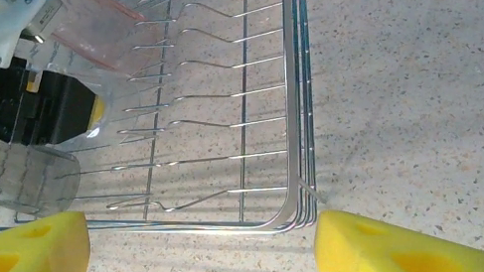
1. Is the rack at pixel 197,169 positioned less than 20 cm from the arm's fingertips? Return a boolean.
false
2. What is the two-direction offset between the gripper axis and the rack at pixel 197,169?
0.1 cm left and 18.1 cm down
